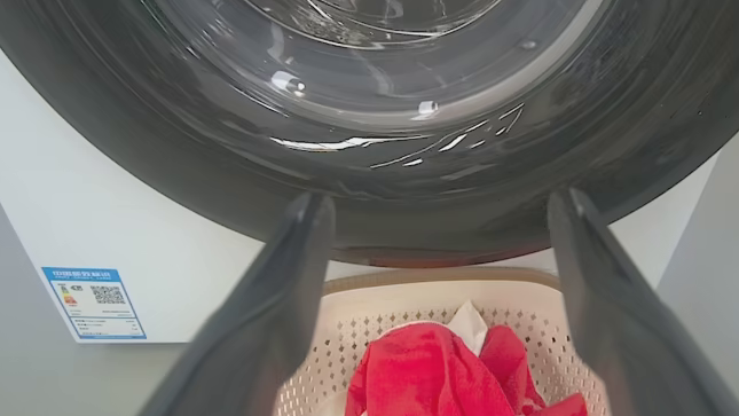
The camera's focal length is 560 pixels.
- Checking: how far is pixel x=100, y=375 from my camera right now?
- Close to 65.4 cm.
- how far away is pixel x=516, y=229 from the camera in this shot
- Looks like 41.0 cm.
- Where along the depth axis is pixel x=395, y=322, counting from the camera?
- 57.3 cm, roughly.
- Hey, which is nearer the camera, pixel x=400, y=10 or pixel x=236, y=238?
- Closer: pixel x=400, y=10
